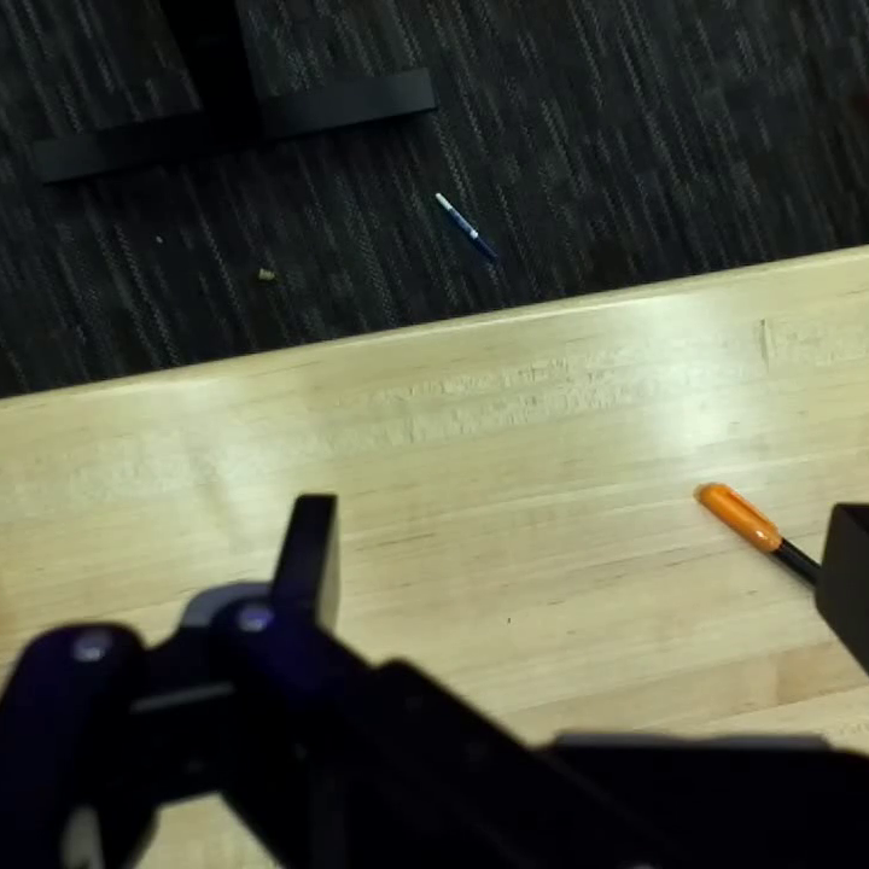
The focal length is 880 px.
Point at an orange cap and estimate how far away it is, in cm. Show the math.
Pixel: (718, 499)
Opposite edges: (702, 485), (779, 547)
Size in the image = √((779 - 702)² + (547 - 485)²) = 99 px
Physical size ≈ 4.5 cm
Distance from the camera = focal length × physical size / size in the image = 880 × 4.5 / 99 = 40.0 cm
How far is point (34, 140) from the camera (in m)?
1.318
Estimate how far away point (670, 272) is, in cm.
141.1
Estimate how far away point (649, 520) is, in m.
0.414
